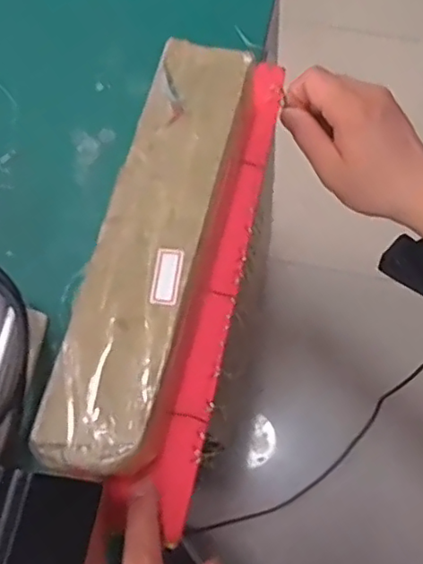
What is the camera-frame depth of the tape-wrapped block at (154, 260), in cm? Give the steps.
Opposite edges: (226, 49), (85, 479)
Real span across the view ~ 28.7 cm
Apparent span = sqrt((226 - 85)**2 + (479 - 49)**2) = 453 px
Focal length ~ 600 px
Distance from the camera = focal length * real span / apparent span = 600 * 28.7 / 453 = 38.0 cm
